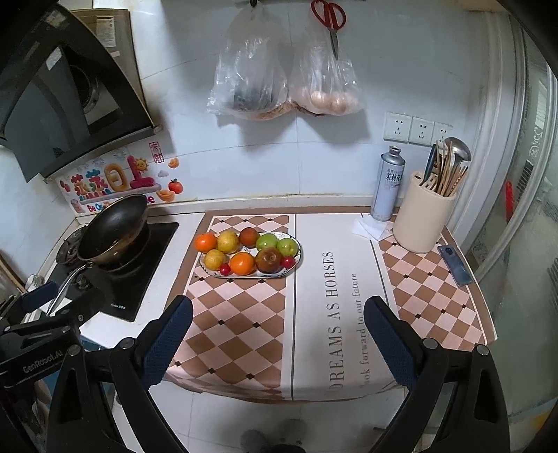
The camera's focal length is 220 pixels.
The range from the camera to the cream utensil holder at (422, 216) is 46.4 centimeters.
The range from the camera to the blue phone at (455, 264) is 47.6 centimeters.
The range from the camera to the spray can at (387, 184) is 55.9 centimeters.
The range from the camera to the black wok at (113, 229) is 61.8 centimeters.
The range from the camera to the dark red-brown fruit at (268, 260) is 49.2 centimeters.
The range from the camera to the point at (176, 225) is 71.2 centimeters.
